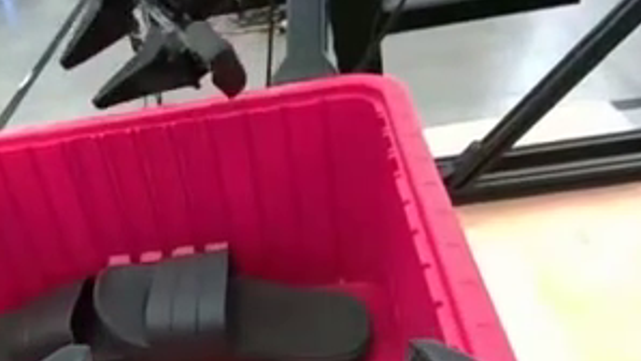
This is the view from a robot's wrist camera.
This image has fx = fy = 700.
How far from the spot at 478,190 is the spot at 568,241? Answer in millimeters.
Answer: 105
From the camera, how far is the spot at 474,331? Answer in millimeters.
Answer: 335
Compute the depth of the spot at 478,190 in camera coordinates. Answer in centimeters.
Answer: 77.3
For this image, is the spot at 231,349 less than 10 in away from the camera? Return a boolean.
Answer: false
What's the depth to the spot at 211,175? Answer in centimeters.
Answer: 57.3
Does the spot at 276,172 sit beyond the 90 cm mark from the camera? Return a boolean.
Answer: false
